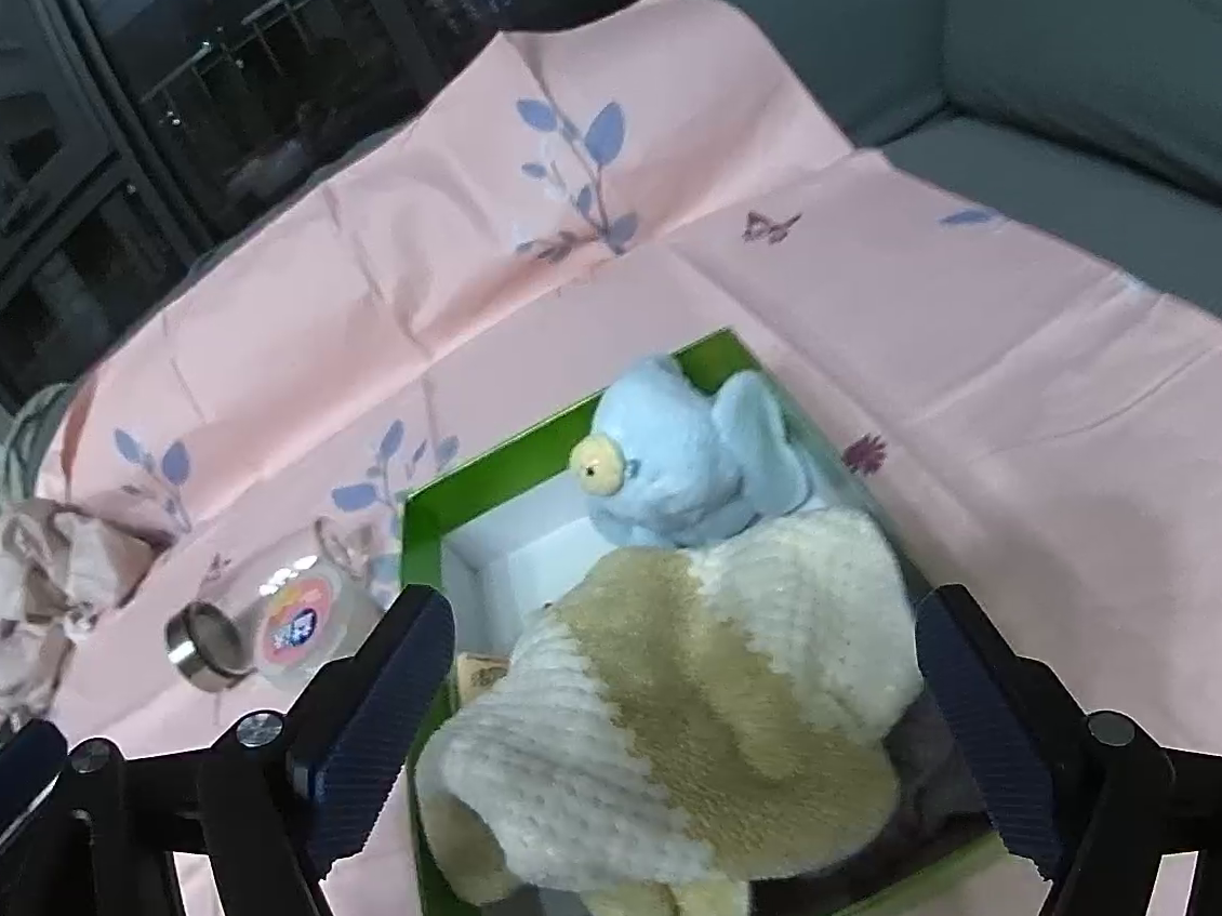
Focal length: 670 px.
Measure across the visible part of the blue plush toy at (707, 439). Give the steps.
Real size ≈ 9.6 cm
Edge pixels: (586, 490), (781, 409)
Apparent size = √((781 − 586)² + (490 − 409)²) = 211 px
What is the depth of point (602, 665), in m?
0.18
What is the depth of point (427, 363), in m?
0.63
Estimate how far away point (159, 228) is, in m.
0.94
